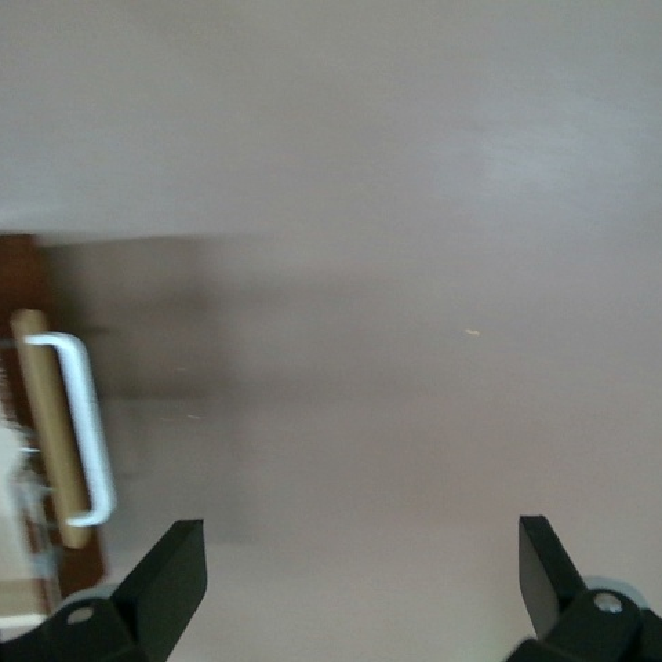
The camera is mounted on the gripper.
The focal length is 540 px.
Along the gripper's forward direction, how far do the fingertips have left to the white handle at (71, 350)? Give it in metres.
0.28 m
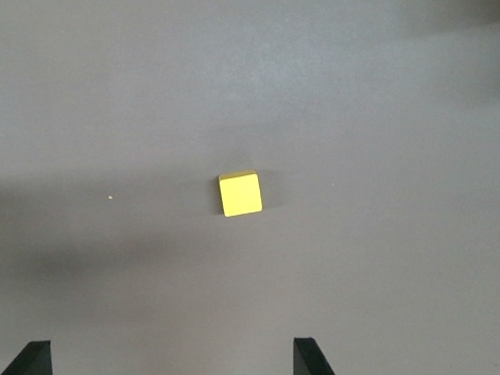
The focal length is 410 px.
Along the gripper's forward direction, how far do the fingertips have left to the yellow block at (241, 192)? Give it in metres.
0.37 m
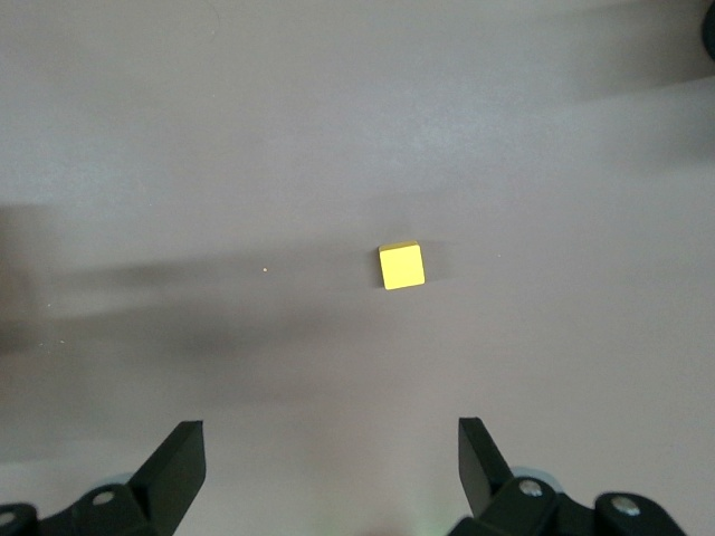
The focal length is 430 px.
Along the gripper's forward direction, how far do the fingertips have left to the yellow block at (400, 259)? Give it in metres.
0.37 m
